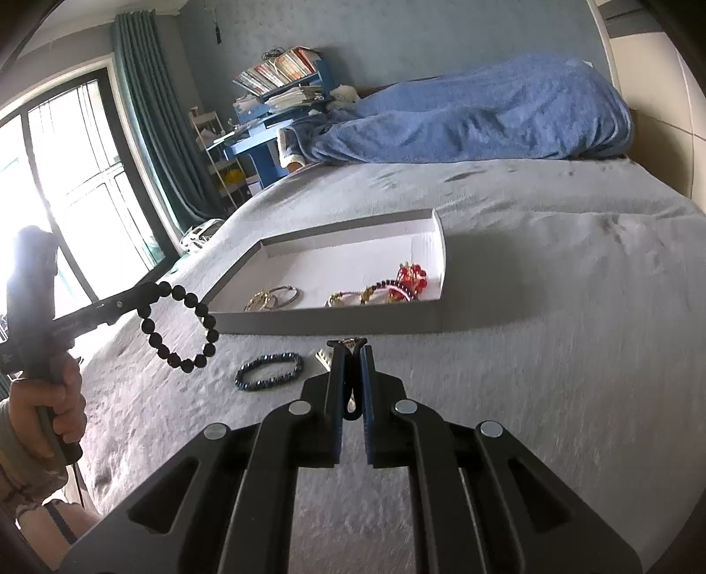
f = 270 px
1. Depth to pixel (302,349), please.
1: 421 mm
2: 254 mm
2
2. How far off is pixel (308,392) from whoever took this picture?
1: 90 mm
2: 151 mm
1
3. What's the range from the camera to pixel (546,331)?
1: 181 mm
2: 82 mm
1
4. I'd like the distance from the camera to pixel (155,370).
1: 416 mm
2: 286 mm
2
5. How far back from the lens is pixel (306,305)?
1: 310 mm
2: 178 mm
1
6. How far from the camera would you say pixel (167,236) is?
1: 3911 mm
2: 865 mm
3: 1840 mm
3
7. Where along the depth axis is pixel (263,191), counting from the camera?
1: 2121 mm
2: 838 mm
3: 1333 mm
2
